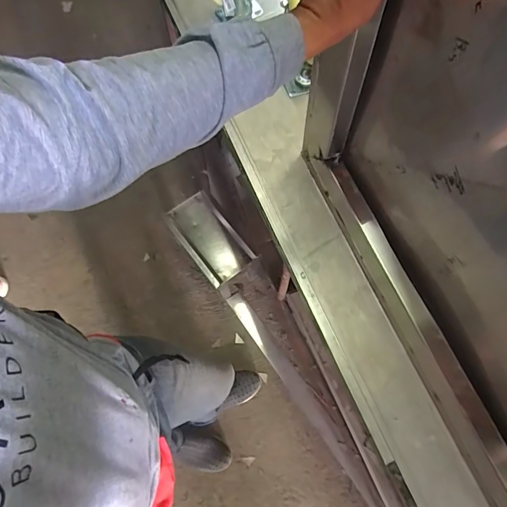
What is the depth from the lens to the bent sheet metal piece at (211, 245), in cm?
129.6
